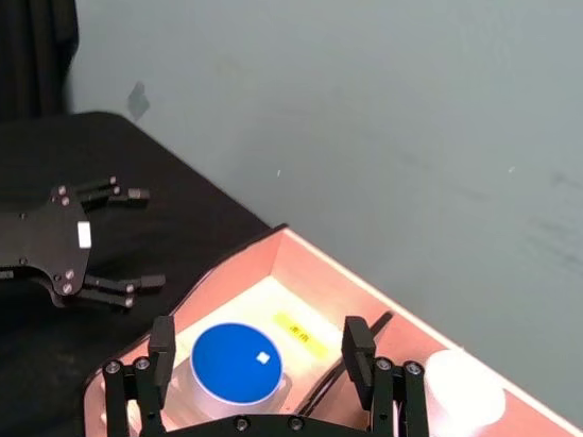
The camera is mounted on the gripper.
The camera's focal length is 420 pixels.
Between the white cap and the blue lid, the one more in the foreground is the white cap.
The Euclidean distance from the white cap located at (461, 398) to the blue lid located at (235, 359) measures 11.4 cm.
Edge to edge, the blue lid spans 5.0 cm.
